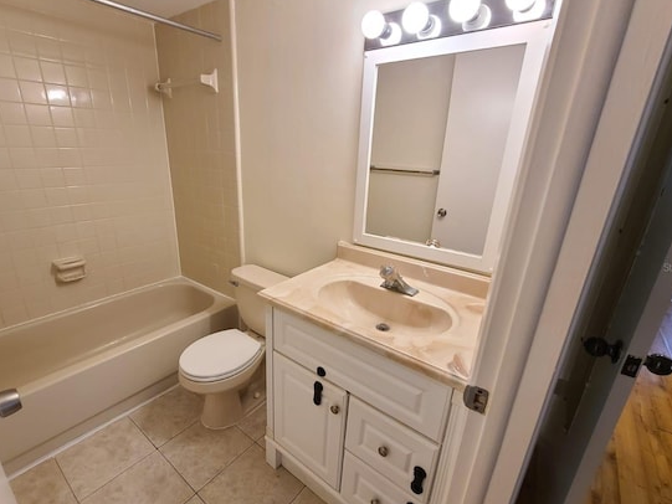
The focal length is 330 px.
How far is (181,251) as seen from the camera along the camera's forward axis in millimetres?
2492

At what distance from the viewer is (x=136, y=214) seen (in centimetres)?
222

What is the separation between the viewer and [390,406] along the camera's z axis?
38.5 inches

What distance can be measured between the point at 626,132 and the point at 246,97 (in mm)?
1704

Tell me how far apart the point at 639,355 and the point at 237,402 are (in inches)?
64.5

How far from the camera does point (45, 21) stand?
5.56ft

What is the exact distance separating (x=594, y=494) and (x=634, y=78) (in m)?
1.76

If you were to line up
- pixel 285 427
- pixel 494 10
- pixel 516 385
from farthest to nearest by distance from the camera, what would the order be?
pixel 285 427, pixel 494 10, pixel 516 385

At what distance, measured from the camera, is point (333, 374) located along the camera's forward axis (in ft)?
3.59

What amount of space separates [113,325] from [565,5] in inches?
105

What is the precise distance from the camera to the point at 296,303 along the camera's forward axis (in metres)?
1.13

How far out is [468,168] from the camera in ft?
4.17

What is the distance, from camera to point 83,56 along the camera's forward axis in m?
1.84

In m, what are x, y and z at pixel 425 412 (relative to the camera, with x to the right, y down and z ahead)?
(0.24, 0.44, 0.90)

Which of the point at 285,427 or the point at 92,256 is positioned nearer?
the point at 285,427

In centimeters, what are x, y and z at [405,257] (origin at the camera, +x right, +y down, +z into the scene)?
(29, 3, 143)

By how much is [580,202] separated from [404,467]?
89cm

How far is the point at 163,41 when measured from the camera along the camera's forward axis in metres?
2.06

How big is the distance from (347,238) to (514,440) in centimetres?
108

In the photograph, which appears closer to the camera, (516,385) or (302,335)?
(516,385)

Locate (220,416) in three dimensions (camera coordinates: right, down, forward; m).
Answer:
(-0.60, 0.86, 1.64)

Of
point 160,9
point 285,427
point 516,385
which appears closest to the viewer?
point 516,385
